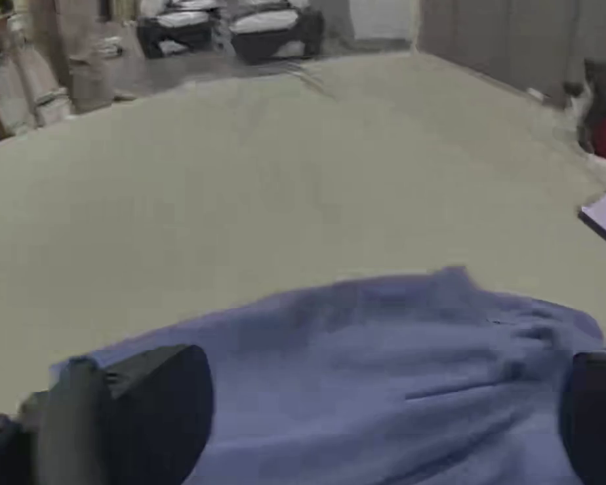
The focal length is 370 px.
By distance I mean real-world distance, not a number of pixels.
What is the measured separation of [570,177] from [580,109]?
0.159 metres

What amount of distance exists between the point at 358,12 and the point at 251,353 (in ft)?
9.624

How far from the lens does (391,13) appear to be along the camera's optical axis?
257.0cm

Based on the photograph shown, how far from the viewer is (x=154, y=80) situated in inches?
102.82

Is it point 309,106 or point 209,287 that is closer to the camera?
point 209,287

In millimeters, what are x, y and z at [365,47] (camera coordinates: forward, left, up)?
(2719, -465, 1583)

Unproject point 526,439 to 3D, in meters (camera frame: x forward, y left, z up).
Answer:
(0.198, -0.138, -0.139)

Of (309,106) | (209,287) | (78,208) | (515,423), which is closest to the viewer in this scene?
(515,423)

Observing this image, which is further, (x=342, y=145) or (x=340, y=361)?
(x=342, y=145)

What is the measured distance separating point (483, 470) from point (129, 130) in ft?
2.426

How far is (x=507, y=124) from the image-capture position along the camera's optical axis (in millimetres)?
555

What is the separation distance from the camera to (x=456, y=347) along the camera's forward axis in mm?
258

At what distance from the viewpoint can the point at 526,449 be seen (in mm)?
193

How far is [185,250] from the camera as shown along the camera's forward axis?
1.288 ft

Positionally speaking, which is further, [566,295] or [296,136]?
[296,136]

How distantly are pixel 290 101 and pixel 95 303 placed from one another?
1.712ft

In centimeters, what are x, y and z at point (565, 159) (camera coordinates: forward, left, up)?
(45.3, -39.1, 11.6)

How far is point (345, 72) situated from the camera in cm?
82.7

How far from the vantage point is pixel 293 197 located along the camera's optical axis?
0.448 metres

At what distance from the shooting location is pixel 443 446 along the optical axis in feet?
0.679

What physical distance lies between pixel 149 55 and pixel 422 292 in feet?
11.260

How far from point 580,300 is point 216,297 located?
338mm

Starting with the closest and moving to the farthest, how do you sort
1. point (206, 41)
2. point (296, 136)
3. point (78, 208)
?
1. point (78, 208)
2. point (296, 136)
3. point (206, 41)
